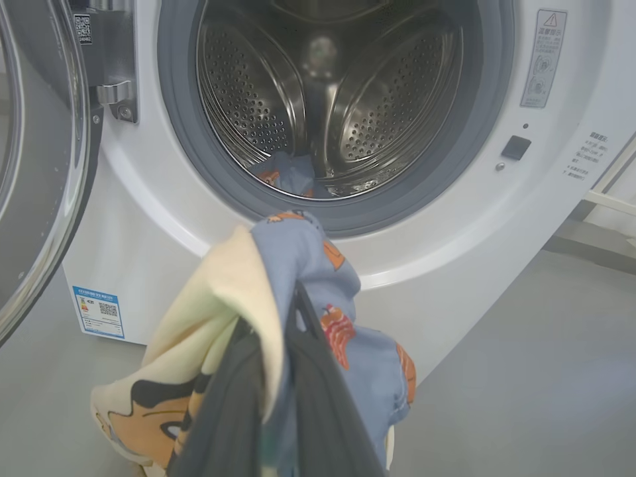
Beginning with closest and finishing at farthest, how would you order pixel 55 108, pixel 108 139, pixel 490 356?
pixel 55 108
pixel 108 139
pixel 490 356

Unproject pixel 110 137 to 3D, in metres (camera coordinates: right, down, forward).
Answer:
(-0.214, -0.104, 0.312)

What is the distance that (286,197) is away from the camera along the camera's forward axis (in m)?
0.412

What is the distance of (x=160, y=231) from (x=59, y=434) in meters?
0.311

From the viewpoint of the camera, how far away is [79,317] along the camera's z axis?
1.469 ft

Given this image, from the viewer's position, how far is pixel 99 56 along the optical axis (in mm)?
240

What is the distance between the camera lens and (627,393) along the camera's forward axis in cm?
73.7

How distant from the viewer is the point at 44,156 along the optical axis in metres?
0.175

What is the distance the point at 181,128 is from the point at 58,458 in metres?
0.438

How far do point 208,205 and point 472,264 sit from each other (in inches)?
12.76

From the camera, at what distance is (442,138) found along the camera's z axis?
360 mm

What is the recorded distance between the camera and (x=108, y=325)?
1.504ft

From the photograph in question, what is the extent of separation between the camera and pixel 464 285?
0.431m

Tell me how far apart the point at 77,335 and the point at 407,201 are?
539 mm

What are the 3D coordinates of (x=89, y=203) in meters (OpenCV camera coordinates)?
(-0.257, -0.039, 0.339)

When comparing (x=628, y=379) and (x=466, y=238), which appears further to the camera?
(x=628, y=379)

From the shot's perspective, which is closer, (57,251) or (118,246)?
(57,251)

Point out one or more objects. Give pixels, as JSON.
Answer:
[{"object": "clothes", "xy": [320, 265]}]
